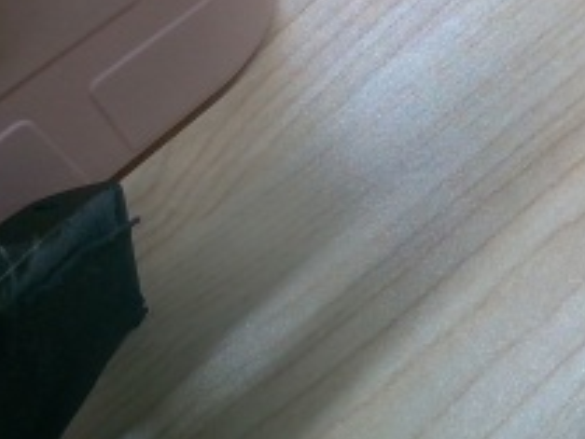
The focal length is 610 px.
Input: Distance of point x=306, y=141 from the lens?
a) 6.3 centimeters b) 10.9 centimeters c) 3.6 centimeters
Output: b
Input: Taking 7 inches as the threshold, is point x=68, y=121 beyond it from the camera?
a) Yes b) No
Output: b
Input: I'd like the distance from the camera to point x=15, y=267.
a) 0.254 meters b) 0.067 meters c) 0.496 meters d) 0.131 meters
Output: b
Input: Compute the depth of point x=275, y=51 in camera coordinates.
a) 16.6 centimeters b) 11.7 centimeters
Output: b
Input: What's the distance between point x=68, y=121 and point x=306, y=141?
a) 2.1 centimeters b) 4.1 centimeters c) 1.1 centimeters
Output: b
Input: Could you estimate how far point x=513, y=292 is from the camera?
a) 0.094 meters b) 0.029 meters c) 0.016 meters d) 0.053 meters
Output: a
